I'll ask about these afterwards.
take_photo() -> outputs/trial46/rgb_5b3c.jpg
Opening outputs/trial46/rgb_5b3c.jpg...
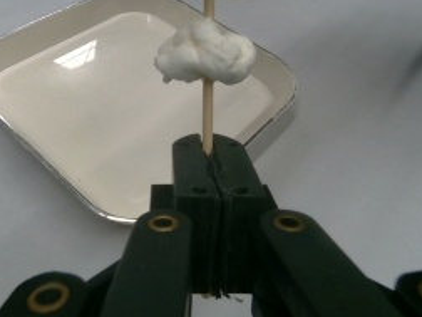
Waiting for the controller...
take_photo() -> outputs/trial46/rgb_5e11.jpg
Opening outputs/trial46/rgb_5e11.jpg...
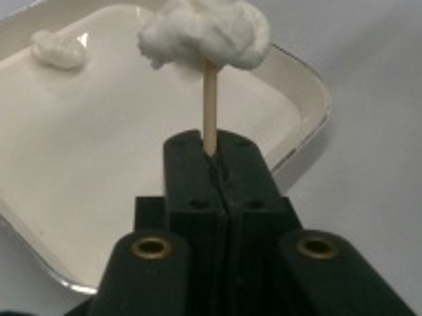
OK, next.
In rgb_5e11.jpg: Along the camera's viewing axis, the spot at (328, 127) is 24 centimetres out.
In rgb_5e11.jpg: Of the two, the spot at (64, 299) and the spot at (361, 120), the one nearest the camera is the spot at (64, 299).
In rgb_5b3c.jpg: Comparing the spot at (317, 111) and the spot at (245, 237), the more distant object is the spot at (317, 111).
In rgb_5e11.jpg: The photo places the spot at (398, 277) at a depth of 19 centimetres.
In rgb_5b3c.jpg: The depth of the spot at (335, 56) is 28 centimetres.
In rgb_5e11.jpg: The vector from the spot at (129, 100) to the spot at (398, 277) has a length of 14 centimetres.
